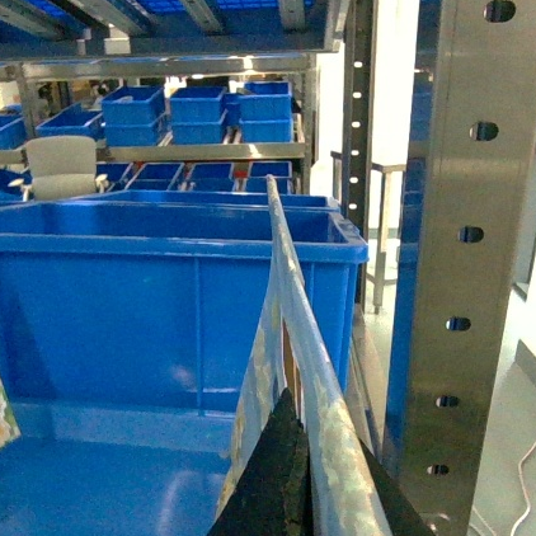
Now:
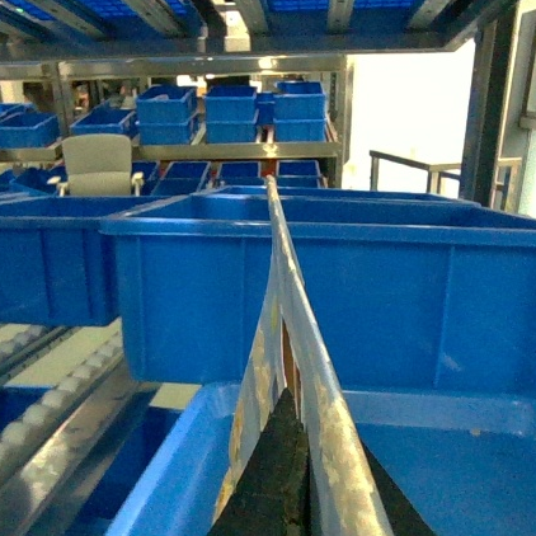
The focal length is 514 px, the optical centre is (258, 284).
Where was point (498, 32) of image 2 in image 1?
[356, 31]
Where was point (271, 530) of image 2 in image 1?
on the gripper
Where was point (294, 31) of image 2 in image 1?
[172, 32]
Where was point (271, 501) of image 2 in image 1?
on the gripper
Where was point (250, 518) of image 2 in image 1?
on the gripper
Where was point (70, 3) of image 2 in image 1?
out of view
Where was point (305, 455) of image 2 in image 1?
on the gripper
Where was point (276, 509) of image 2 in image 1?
on the gripper
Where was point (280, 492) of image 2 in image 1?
on the gripper
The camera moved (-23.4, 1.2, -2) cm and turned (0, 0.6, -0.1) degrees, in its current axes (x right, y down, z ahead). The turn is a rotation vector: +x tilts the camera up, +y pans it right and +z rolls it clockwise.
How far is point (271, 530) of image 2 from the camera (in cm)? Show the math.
In image 1: it moves with the camera, so can't triangulate
Depth: about 6.4 cm
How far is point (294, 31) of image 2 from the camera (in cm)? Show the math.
In image 1: (172, 32)
Lens distortion: small
Corrected for the turn = (172, 32) rotated by (0, -0.6, 0.1) degrees = (167, 31)
Disparity in x = 167 - 294 = -127 px
Pixels from centre = 167 - 258 = -91 px
Depth = (focal length * move right - pixels from centre * move ahead) / disparity = (514 * (-23.4) - (-91) * (-2)) / (-127) = (-12027.6 - 182) / (-127) = -12209.6 / (-127) = 96.1 cm
